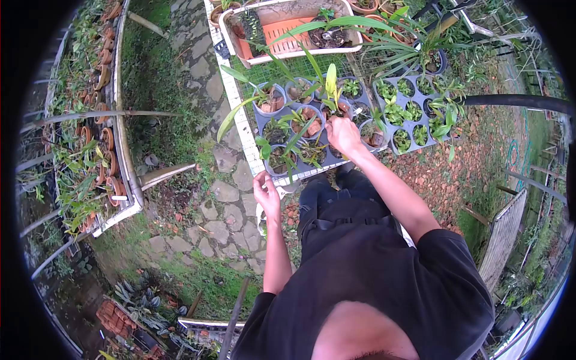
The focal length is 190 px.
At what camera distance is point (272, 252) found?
47.9 cm

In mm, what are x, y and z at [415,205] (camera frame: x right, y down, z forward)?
(251, 46, 337)

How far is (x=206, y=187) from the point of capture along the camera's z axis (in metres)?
1.337

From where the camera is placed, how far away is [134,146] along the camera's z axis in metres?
1.073

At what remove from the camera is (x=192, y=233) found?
1417 millimetres

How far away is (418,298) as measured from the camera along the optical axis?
0.538 feet

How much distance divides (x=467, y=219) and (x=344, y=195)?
6.436 ft

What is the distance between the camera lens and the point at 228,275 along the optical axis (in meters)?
1.539

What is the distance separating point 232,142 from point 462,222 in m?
2.462

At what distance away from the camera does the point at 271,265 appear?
46.3cm

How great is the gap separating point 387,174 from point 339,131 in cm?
15.7

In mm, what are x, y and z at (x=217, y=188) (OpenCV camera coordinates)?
(-625, 34, 1334)

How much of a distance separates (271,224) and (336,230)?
0.201 metres

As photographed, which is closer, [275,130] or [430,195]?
[275,130]

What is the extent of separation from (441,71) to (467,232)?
2.016m

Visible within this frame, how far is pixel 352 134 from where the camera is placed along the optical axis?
1.429 feet

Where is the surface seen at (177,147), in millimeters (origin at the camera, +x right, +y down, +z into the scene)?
(-986, -297, 1253)

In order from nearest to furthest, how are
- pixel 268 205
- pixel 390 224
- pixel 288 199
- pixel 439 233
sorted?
1. pixel 439 233
2. pixel 390 224
3. pixel 268 205
4. pixel 288 199

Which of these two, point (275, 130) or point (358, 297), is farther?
point (275, 130)

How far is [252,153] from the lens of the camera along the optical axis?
0.650m

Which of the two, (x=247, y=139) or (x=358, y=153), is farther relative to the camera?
(x=247, y=139)

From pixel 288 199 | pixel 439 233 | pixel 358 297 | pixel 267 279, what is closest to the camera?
pixel 358 297

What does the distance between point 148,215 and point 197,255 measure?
26.37 inches
